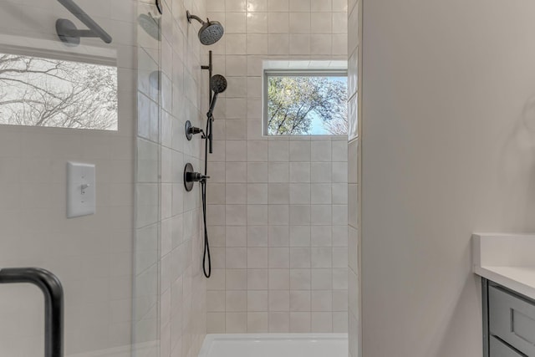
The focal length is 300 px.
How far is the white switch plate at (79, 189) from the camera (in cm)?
75.6
